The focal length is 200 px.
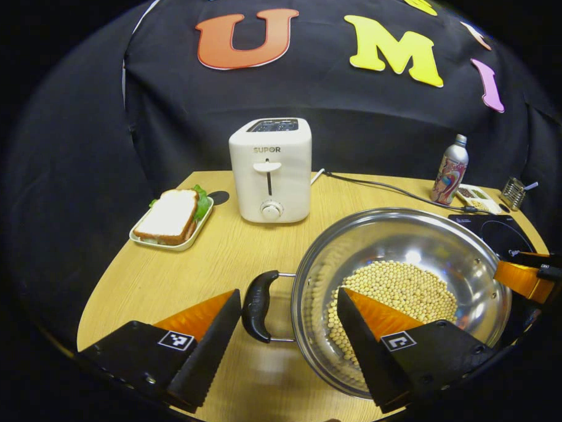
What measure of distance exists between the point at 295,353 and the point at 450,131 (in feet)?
2.644

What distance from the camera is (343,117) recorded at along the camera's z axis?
46.6 cm

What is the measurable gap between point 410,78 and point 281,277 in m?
0.686

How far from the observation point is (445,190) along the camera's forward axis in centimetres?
31.2

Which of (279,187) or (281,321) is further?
(279,187)

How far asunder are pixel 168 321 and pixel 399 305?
219 mm

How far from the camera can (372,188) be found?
391mm

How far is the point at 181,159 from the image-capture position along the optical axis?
0.523 m

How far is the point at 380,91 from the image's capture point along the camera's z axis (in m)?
0.408

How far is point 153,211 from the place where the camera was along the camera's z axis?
0.278m

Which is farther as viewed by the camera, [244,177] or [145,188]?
[145,188]

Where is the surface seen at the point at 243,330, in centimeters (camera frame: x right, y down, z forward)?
(-4.1, 13.9, 16.5)

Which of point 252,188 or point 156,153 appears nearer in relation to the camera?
point 252,188

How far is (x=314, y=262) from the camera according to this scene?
17.2 cm

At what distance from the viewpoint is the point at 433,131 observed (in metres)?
0.458

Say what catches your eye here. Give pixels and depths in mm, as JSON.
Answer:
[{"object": "white toaster", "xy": [271, 170], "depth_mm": 237}, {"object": "sandwich", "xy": [171, 217], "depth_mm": 270}, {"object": "steel pot", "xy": [395, 232], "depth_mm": 216}, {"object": "wooden table", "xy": [191, 269], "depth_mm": 232}]

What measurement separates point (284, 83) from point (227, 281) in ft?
1.689

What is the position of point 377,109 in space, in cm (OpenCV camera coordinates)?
(26.8, -32.9, 44.4)
